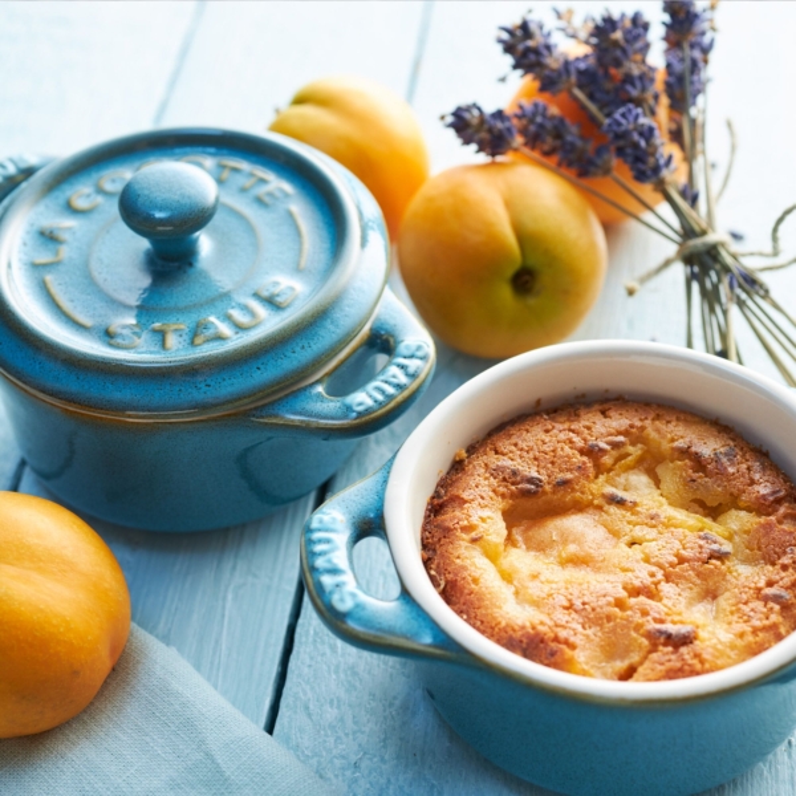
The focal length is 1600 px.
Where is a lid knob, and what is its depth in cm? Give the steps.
Position in the image: (170, 207)
Edges: (169, 262), (170, 161)
Size in the image = √((170 − 169)² + (262 − 161)²) = 101 px
Real size ≈ 2.6 cm
Distance = focal length × real size / size in the image = 1600 × 2.6 / 101 = 41.2 cm
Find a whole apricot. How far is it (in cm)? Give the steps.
Position in the image: (502, 258)
Edges: (398, 242), (602, 273)
Size in the image = √((602 − 398)² + (273 − 242)²) = 206 px
Real size ≈ 5.8 cm
Distance = focal length × real size / size in the image = 1600 × 5.8 / 206 = 45.0 cm
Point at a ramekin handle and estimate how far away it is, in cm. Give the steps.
Position in the image: (344, 585)
Edges: (325, 503), (402, 654)
Size in the image = √((402 − 325)² + (654 − 503)²) = 169 px
Real size ≈ 3.7 cm
Distance = focal length × real size / size in the image = 1600 × 3.7 / 169 = 35.0 cm
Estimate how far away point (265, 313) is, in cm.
40.6
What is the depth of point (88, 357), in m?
0.392
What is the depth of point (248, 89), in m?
0.552
